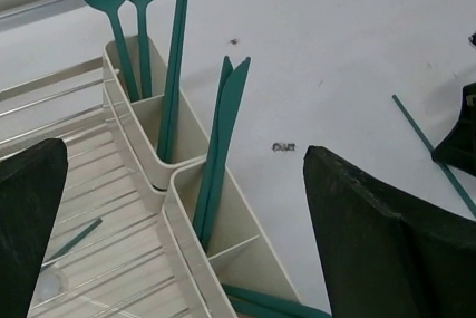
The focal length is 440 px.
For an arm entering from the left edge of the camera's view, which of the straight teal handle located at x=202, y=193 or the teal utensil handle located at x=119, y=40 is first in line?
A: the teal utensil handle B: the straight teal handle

A

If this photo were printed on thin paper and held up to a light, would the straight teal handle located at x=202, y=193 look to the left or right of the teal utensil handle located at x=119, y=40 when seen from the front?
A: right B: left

A

